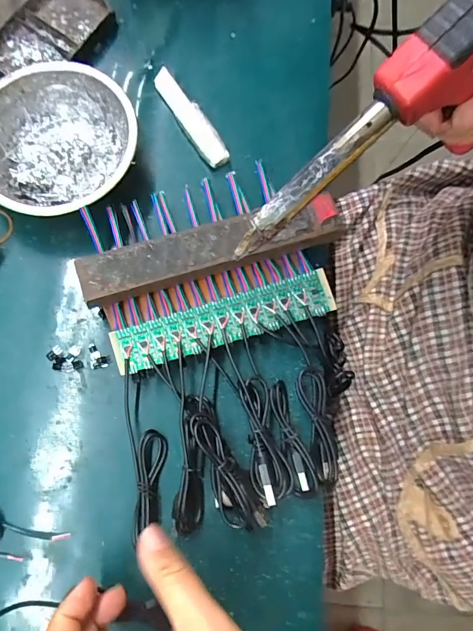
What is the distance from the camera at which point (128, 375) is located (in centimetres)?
27.5

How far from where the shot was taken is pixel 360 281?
43.9 centimetres

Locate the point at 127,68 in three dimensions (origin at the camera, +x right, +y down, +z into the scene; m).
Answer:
(-0.102, -0.216, 0.369)

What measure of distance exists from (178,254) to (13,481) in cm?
20.3

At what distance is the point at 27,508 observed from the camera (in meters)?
0.255

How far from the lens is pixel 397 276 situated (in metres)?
0.421

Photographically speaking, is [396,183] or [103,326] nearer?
[103,326]

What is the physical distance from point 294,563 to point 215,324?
174mm

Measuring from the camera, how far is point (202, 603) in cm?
18.7

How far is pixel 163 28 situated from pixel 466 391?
0.401 meters

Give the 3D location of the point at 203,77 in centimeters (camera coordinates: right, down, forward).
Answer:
(-3.4, -20.5, 37.4)

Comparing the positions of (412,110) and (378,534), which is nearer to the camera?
(412,110)

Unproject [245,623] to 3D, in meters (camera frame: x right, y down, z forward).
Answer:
(0.004, 0.210, 0.256)

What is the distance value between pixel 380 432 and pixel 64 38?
45.4cm

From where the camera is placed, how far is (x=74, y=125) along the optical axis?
1.118ft

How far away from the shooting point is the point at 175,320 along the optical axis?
0.291 m

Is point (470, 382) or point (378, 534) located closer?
point (470, 382)

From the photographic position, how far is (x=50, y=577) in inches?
9.48

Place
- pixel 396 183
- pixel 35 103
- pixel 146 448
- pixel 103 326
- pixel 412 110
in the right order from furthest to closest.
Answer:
pixel 396 183
pixel 35 103
pixel 103 326
pixel 146 448
pixel 412 110

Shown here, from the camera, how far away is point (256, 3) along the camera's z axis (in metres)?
0.395

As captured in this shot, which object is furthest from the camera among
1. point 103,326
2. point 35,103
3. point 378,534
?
point 378,534

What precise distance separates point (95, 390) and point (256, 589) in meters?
0.179

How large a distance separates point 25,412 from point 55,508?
74 millimetres
